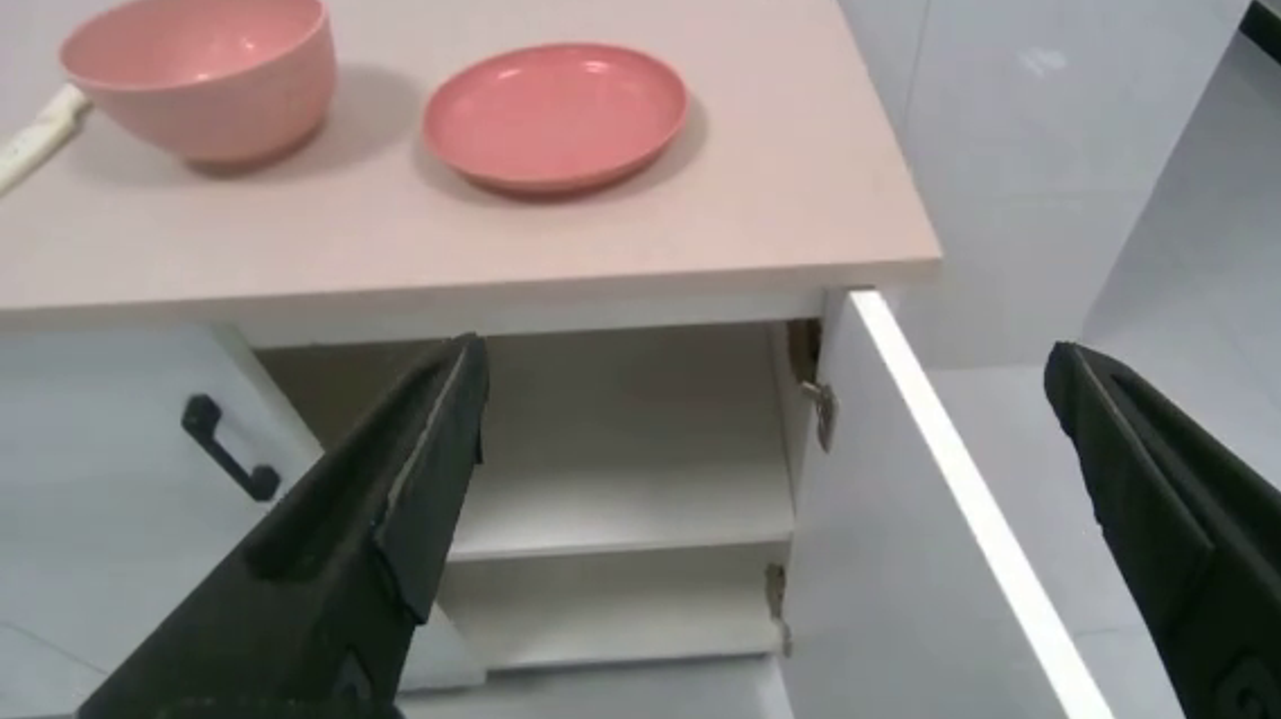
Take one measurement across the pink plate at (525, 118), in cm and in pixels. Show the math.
Physical span ≈ 16.7 cm
Edges: (425, 118), (684, 118)
Apparent span = 684 − 425 = 259 px
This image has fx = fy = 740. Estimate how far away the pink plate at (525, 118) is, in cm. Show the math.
Distance from the camera = focal length × physical span ÷ apparent span = 740 × 16.7 ÷ 259 = 47.7 cm
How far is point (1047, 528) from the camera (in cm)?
111.7
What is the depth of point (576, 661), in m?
0.910
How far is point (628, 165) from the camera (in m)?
0.443
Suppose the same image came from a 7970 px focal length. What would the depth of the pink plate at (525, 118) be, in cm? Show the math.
Distance from the camera = focal length × physical span ÷ apparent span = 7970 × 16.7 ÷ 259 = 513.9 cm
